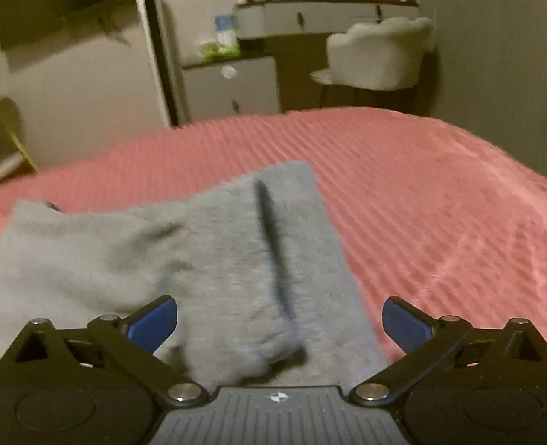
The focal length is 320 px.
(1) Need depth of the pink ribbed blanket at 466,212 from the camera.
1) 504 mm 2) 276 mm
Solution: 2) 276 mm
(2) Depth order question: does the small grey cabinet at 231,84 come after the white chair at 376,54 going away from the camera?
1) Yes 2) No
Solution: 1) Yes
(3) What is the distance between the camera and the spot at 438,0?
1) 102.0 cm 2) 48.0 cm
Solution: 1) 102.0 cm
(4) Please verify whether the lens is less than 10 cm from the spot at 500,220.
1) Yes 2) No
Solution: 2) No
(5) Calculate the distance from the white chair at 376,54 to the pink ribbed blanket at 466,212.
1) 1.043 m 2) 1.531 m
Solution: 1) 1.043 m
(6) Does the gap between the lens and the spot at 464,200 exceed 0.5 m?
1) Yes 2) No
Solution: 2) No
